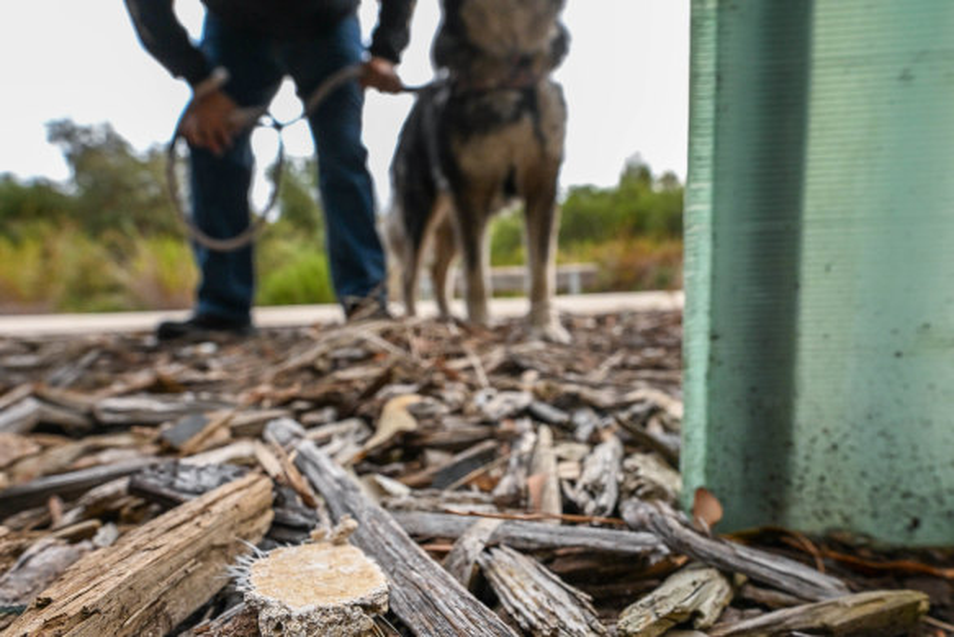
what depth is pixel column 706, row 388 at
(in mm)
982 mm.

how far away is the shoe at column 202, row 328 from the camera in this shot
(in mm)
2418 mm.

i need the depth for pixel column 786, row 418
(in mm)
975 mm.

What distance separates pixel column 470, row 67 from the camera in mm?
2285 mm.

